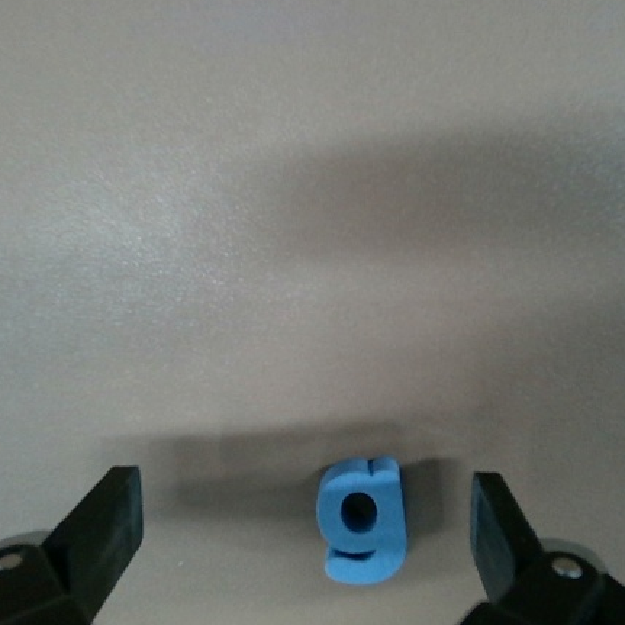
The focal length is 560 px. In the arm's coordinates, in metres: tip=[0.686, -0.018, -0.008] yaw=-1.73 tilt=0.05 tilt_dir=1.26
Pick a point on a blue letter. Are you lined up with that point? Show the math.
Blue letter: pixel (358, 511)
Spot straight below the gripper: (307, 498)
Gap right in the image: about 0.015 m
Gap up in the image: about -0.002 m
Image right, in the arm's axes = (cos(yaw), sin(yaw)) = (cos(-1.73), sin(-1.73)) = (-0.159, -0.987)
Image up, in the arm's axes = (-sin(yaw), cos(yaw)) = (0.987, -0.159)
Move = gap right * image right + gap up * image up = 0.015 * (-0.159, -0.987) + (-0.002) * (0.987, -0.159) = (-0.004, -0.014) m
New position = tip + move = (0.686, -0.018) + (-0.004, -0.014) = (0.682, -0.032) m
Length of the move = sqrt((-0.004)^2 + (-0.014)^2) = 0.015 m
Lined up (within 0.02 m)? 0.015 < 0.02, so yes
